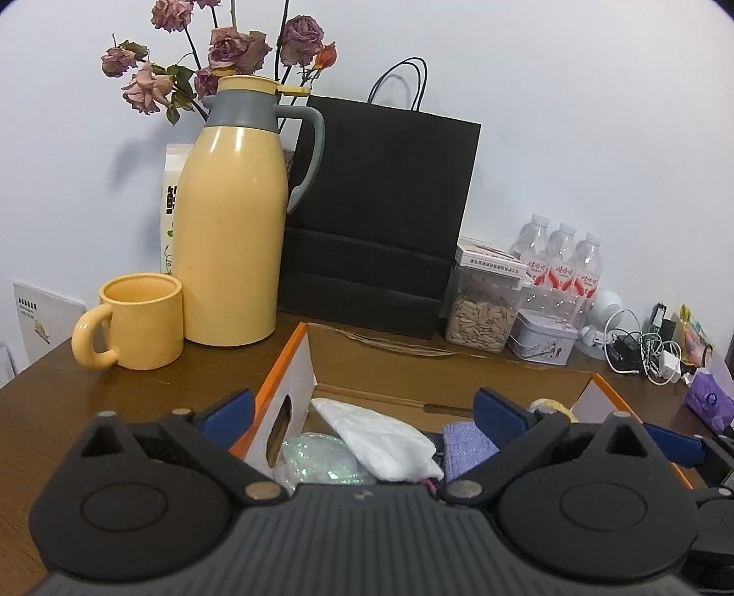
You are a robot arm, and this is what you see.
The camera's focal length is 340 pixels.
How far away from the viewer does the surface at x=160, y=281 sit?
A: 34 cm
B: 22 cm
A
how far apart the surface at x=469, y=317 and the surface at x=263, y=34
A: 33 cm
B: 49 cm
B
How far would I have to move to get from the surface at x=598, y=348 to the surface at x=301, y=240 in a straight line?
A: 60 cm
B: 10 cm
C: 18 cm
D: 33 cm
A
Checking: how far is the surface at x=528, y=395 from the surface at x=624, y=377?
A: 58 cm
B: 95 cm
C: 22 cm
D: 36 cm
D
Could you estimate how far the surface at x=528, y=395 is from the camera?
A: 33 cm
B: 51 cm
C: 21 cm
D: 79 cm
A
